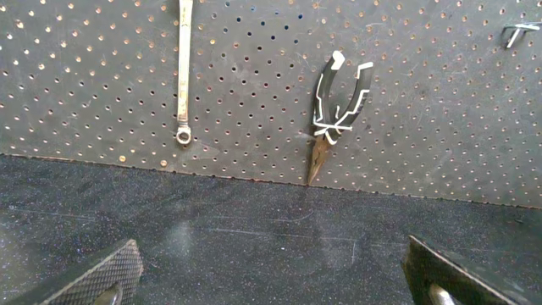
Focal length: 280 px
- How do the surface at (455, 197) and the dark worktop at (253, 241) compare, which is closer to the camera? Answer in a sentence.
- Pretty sure it's the dark worktop at (253, 241).
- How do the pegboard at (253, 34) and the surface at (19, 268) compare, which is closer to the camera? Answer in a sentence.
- Pretty sure it's the surface at (19, 268).
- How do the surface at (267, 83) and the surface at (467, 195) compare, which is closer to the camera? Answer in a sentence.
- Pretty sure it's the surface at (267, 83).
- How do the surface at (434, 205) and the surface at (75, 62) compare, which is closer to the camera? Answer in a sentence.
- Pretty sure it's the surface at (75, 62).
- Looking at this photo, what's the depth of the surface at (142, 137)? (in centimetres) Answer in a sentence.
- The surface at (142, 137) sits about 34.3 cm away.
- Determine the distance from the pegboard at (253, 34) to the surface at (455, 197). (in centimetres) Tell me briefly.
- ~37.2 cm
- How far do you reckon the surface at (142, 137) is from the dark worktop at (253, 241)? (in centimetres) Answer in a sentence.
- That's roughly 18.9 cm.
